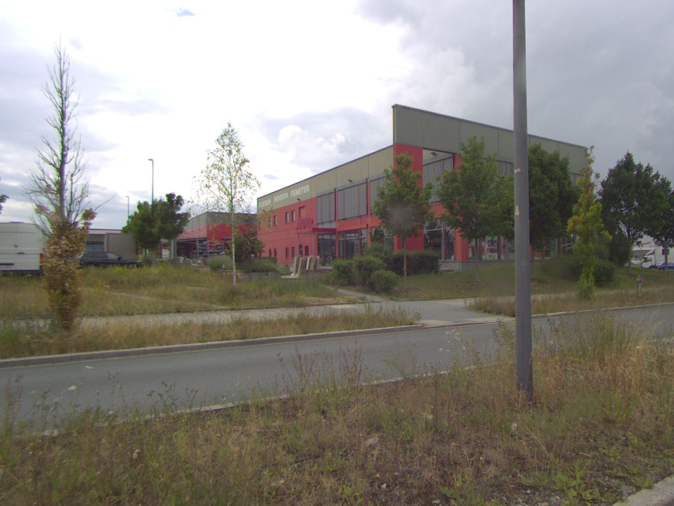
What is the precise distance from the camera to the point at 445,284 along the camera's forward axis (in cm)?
2219

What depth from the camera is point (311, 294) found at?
1789 centimetres

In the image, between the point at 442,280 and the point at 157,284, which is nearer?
the point at 157,284

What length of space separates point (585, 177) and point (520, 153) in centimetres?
1552

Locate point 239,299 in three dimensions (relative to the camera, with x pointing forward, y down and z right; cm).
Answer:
(1589, 163, -351)

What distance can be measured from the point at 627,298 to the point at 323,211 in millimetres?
38432

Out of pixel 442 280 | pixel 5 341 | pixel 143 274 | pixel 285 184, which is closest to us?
pixel 5 341

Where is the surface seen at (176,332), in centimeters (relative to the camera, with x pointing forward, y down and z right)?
(905, 157, -329)

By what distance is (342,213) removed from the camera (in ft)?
160

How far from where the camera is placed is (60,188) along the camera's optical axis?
8.49m

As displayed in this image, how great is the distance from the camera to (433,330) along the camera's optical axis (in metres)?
10.1

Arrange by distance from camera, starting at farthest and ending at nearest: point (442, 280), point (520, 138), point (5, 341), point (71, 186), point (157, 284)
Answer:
point (442, 280) → point (157, 284) → point (71, 186) → point (5, 341) → point (520, 138)

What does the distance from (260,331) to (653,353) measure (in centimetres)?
695

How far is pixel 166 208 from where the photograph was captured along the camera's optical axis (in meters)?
31.2

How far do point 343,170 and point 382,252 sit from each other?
25238 millimetres

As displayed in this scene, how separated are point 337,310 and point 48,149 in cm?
766

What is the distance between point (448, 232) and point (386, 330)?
92.6ft

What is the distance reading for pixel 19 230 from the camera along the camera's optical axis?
19.2 metres

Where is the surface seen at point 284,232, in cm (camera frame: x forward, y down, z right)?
(6302, -284, -744)

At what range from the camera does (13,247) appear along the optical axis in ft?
62.5

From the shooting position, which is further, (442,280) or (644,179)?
(644,179)

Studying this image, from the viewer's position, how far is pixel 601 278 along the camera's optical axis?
27754 millimetres
